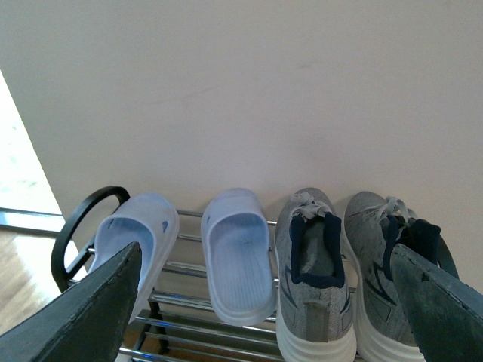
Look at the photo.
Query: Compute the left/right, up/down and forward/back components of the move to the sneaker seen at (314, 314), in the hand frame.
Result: 57 mm to the right, 165 mm down and 97 mm forward
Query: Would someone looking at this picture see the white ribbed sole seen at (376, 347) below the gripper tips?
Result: yes
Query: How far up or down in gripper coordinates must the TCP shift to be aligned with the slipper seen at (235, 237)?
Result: 231 mm down
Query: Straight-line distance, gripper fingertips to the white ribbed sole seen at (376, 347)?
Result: 269 mm
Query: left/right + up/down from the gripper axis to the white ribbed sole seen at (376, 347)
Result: 125 mm to the right and 217 mm down
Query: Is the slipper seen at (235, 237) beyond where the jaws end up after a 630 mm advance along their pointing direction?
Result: no
